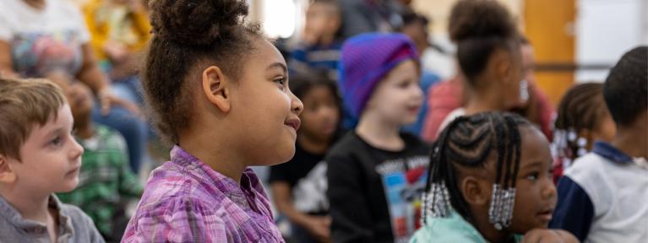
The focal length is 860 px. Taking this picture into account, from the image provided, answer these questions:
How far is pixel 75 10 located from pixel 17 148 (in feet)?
6.86

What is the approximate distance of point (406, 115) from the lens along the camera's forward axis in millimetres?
3299

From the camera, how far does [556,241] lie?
2020 mm

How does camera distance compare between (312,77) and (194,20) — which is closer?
(194,20)

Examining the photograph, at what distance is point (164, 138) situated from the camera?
1786 millimetres

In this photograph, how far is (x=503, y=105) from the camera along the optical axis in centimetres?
339

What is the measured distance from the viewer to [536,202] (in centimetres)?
213

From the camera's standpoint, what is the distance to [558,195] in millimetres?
2395

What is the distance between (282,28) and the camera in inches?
401

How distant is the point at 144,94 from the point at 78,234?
0.60m

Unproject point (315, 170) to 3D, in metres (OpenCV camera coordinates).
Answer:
(-0.04, 0.23, 4.01)

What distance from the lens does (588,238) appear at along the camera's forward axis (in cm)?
234

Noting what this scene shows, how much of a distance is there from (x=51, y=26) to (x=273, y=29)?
245 inches

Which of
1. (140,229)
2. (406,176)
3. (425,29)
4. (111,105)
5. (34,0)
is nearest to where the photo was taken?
(140,229)

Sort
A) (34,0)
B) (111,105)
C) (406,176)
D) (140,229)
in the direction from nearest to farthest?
(140,229) < (406,176) < (34,0) < (111,105)

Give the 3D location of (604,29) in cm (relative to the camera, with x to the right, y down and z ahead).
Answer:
(269, -89, 823)

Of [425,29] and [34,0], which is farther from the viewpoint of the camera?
[425,29]

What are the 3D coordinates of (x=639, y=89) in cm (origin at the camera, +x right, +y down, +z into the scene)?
(87, -9, 238)

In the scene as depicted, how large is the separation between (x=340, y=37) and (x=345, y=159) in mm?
2594

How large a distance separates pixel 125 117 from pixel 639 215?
3.00m

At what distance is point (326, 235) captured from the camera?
3.80 metres

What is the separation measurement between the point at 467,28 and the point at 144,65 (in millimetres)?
2043
